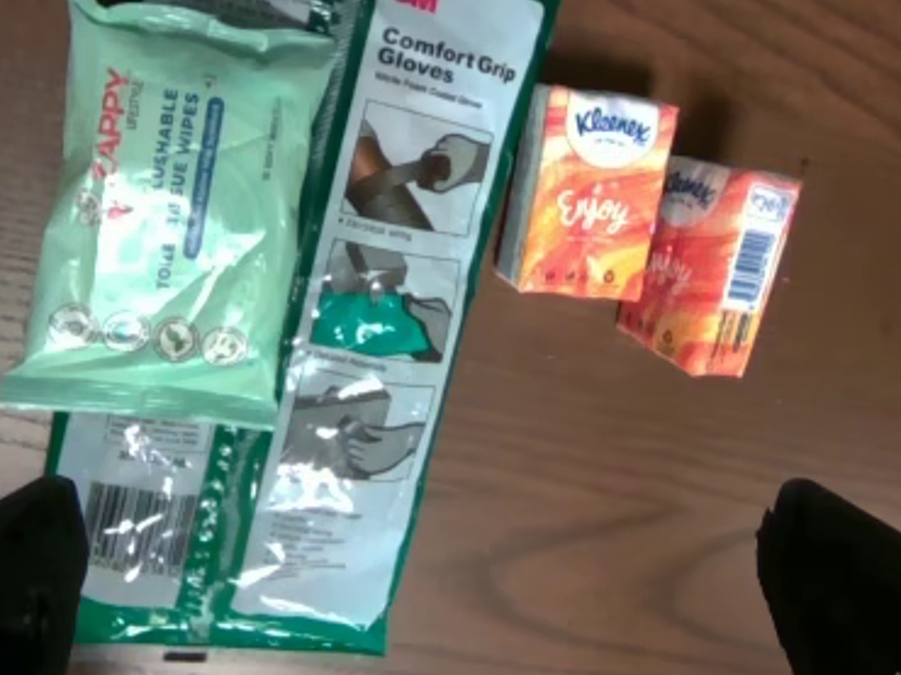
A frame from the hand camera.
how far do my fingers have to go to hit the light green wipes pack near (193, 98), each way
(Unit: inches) Should be 2.5 inches left, 0.4 inches up and 5.9 inches forward.
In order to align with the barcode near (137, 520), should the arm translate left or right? That's left.
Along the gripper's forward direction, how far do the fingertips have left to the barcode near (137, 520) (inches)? It's 5.2 inches.
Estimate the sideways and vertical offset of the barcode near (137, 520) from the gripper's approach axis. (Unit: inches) To center the barcode near (137, 520) on the tool axis, the gripper moves 3.8 inches left and 5.2 inches down.
